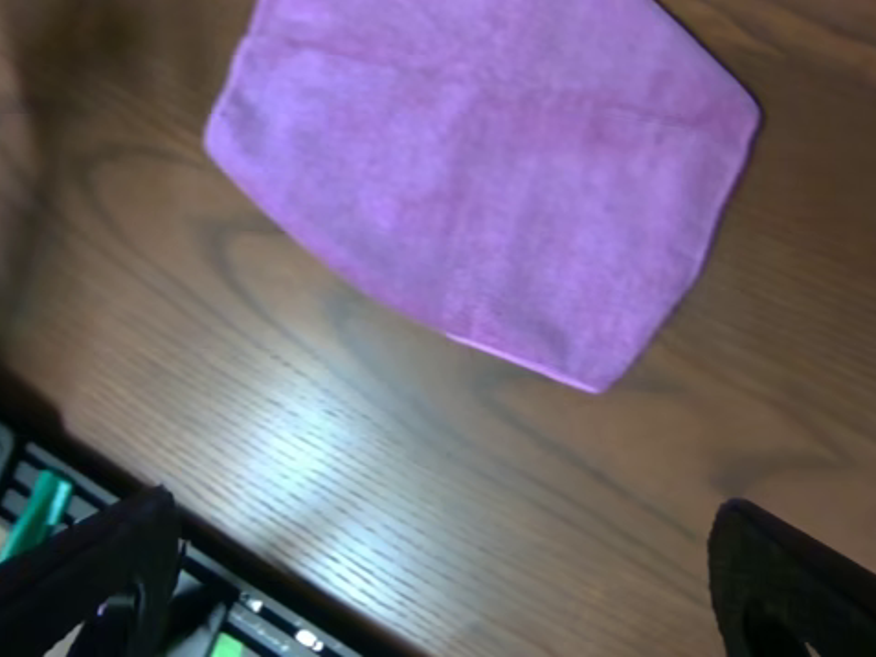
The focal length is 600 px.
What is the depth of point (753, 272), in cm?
30.8
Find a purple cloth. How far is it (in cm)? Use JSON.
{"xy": [485, 144], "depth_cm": 33.6}
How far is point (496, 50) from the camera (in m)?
0.336
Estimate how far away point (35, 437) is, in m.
0.387
